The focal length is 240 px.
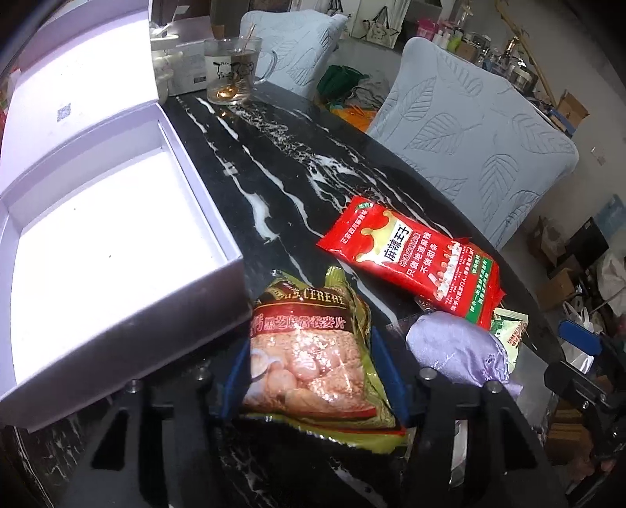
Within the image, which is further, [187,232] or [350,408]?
[187,232]

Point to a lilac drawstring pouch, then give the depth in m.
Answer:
[454, 352], 0.095 m

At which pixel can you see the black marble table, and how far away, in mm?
(297, 164), 220 mm

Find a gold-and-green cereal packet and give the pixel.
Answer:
(313,364)

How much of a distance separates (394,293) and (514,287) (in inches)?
6.62

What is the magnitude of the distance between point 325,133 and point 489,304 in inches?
10.19

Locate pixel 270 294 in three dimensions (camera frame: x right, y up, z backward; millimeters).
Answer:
(-18, -13, -101)

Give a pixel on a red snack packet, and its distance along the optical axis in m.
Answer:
(411, 262), 0.150 m

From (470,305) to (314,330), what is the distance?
110 millimetres

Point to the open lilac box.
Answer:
(98, 235)

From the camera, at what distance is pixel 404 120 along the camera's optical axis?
0.428 metres

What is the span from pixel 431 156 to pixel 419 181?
244mm

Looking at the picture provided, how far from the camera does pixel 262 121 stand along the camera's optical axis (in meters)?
0.265

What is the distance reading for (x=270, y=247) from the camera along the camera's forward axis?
0.161 meters

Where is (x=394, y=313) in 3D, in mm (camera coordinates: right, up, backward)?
(55, -33, -150)

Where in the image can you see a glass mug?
(235, 70)

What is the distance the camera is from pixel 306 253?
0.538ft

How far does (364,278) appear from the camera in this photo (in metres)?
0.162

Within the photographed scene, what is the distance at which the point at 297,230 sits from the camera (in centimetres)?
17.4

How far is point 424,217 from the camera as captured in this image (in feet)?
0.699

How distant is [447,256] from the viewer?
148 mm

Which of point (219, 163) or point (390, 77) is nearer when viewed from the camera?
point (219, 163)
